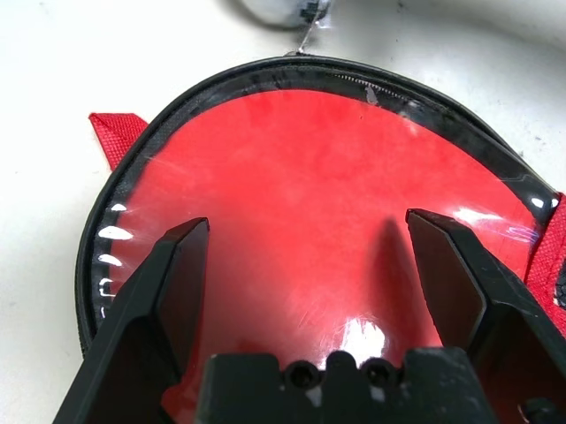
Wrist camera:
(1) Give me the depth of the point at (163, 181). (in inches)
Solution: Maybe 5.2 inches.
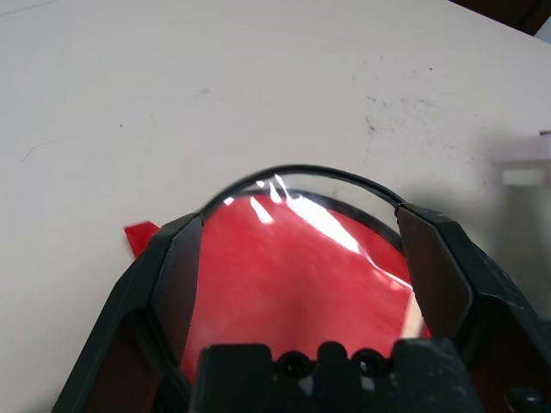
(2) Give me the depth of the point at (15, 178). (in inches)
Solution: Maybe 9.3 inches.
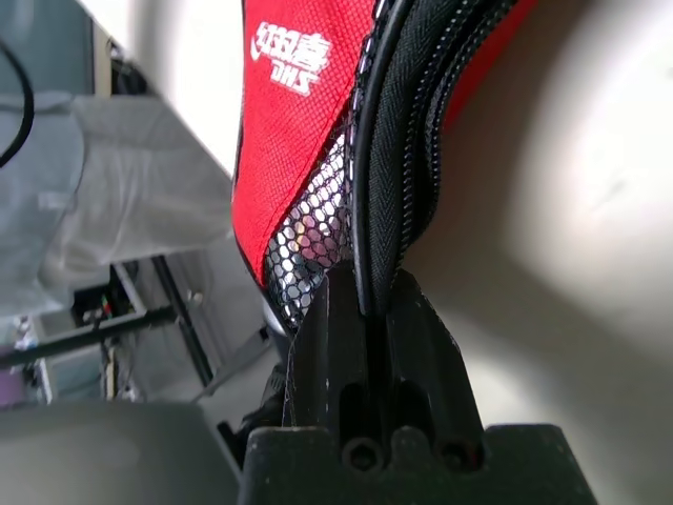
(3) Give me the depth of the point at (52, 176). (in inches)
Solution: Maybe 27.7 inches.
